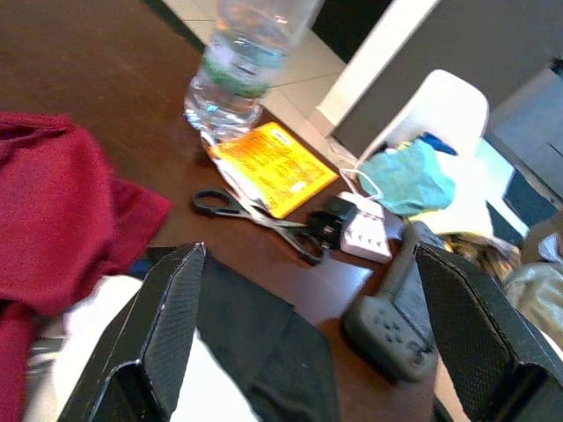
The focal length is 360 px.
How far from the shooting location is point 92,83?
37.0cm

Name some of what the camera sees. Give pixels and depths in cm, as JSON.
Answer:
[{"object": "yellow packet", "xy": [268, 167], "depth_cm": 42.0}]

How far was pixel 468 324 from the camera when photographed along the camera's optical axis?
0.081 metres

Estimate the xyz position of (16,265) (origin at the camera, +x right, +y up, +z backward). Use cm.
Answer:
(-13.5, -3.0, -18.4)

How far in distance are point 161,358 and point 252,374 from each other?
20.0 centimetres

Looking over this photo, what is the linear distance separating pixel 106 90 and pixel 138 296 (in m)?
0.361

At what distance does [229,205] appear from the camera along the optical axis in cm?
36.0

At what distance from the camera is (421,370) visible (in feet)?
1.028

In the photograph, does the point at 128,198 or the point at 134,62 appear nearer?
the point at 128,198

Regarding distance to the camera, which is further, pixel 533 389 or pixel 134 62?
pixel 134 62

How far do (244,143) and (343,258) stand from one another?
0.176 meters

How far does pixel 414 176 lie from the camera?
2.920ft

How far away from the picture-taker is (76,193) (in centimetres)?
23.5

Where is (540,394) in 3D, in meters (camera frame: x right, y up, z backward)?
(0.047, -0.034, -0.063)

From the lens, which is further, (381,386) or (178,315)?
(381,386)

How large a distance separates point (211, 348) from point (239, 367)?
24mm

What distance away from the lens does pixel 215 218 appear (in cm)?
34.6

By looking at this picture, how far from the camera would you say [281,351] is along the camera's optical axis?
0.280 m
